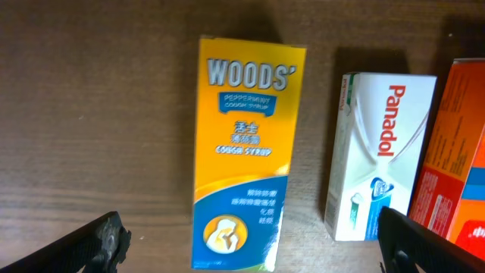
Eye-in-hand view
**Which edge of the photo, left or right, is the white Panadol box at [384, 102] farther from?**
Left.

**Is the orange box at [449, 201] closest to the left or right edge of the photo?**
Right.

